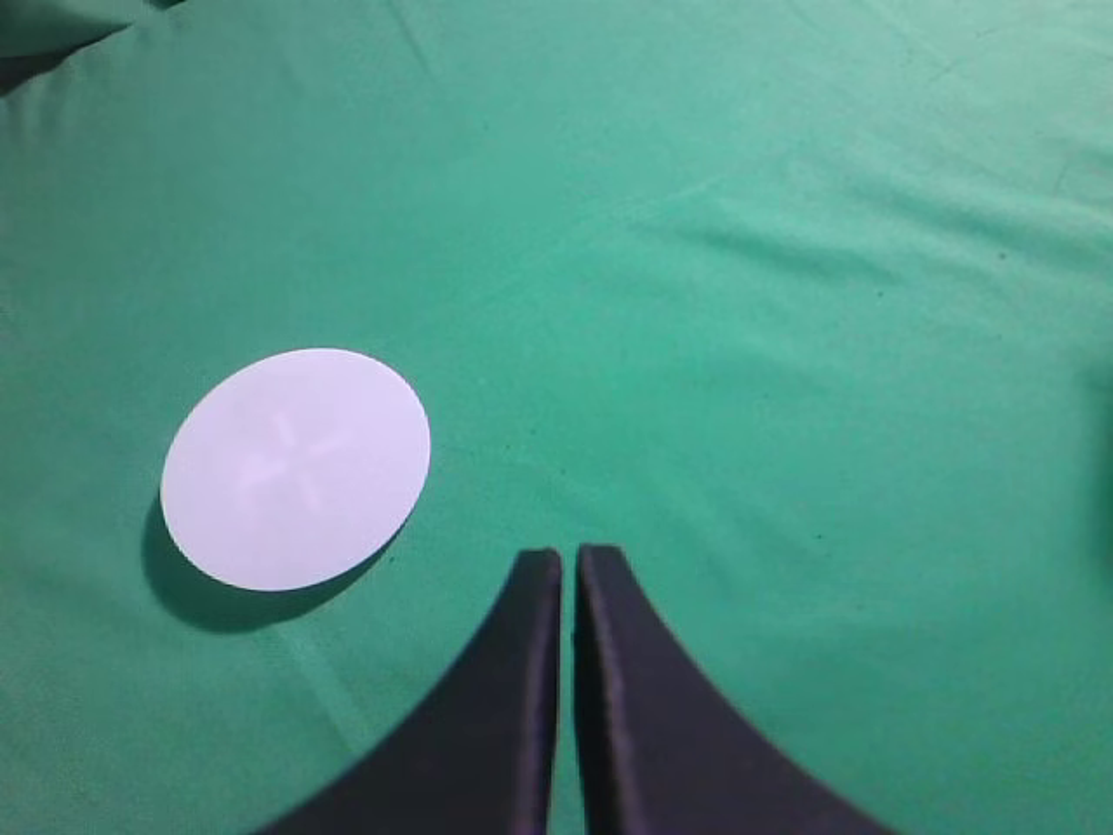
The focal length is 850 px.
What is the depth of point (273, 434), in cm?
39.2
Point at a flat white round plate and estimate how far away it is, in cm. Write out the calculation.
Pixel: (298, 467)
Endpoints: (197, 567), (394, 371)
Span in the image = sqrt((394 - 197)^2 + (567 - 371)^2) = 278 px
Actual span ≈ 11.8 cm
Distance = focal length * actual span / span in the image = 850 * 11.8 / 278 = 36.1 cm
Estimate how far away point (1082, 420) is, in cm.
32.6
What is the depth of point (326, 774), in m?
0.318
